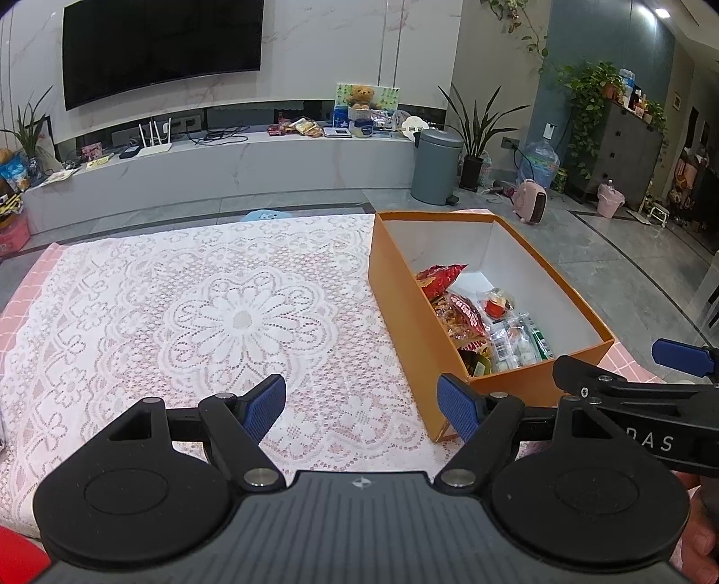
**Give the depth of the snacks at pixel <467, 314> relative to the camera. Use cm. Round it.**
37 centimetres

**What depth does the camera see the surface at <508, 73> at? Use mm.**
1720 millimetres

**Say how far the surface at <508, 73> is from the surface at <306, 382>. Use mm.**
2362 millimetres

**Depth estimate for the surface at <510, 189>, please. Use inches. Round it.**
79 inches

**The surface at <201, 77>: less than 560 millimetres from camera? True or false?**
False

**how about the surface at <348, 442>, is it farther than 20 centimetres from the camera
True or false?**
True

